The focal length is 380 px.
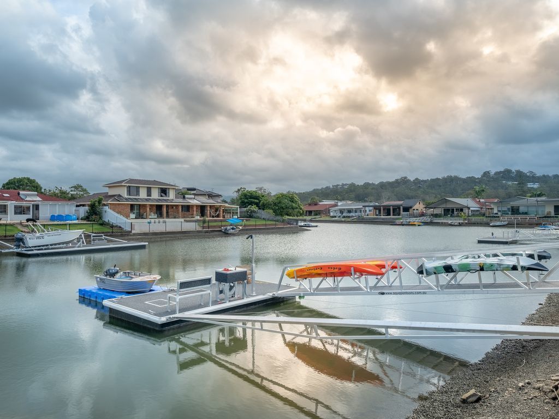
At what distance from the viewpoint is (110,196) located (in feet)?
183

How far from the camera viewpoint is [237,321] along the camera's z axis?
42.3ft

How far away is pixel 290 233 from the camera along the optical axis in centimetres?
6106

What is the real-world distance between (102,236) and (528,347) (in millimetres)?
38232

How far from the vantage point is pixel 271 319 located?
28.4 ft

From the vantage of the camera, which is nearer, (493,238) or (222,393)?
(222,393)

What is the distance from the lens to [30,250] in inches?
1224

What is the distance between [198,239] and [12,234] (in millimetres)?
19033

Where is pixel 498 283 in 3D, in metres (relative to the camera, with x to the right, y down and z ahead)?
(6.66, 2.26, 11.45)

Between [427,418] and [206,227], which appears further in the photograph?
[206,227]

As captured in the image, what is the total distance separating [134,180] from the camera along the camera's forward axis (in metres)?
57.3

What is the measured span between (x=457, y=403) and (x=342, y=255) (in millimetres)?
24898

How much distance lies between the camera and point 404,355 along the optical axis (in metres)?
10.1

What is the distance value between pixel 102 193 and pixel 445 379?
209 feet

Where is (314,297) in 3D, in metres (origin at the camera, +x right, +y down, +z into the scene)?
(1.55, 3.93, 16.89)

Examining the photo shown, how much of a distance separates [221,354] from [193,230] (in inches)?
1628

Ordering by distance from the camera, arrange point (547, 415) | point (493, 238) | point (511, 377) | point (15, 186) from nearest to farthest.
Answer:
point (547, 415)
point (511, 377)
point (493, 238)
point (15, 186)

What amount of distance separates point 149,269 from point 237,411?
1825cm

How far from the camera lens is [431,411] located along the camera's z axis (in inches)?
281

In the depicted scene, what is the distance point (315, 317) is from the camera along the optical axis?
45.3ft

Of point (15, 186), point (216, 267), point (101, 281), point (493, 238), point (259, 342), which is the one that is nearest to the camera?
point (259, 342)

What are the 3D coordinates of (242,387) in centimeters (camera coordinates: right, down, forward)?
(-85, 411, 868)

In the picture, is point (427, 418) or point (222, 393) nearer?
point (427, 418)
